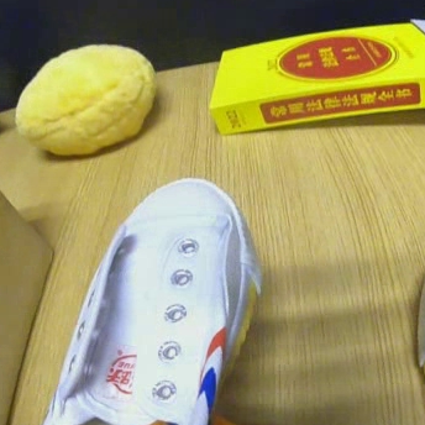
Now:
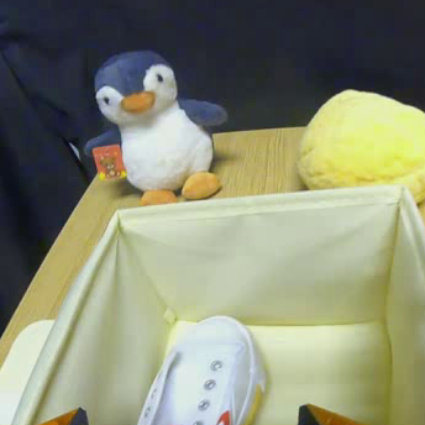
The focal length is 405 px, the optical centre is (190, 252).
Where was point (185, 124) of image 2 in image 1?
out of view
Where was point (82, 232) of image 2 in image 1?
out of view
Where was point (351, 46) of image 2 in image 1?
[121, 8]
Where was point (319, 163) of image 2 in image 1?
[21, 116]
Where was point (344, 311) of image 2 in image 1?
out of view
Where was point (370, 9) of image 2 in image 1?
out of view
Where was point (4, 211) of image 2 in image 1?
out of view
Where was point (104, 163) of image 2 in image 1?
out of view
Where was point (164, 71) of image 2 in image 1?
out of view
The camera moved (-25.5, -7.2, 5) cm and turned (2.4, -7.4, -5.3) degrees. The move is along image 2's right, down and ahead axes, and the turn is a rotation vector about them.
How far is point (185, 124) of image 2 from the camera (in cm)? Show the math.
Match in image 1: out of view, so can't triangulate
Depth ≈ 46.1 cm
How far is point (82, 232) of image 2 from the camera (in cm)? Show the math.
Match in image 1: out of view, so can't triangulate
Depth ≈ 54.8 cm
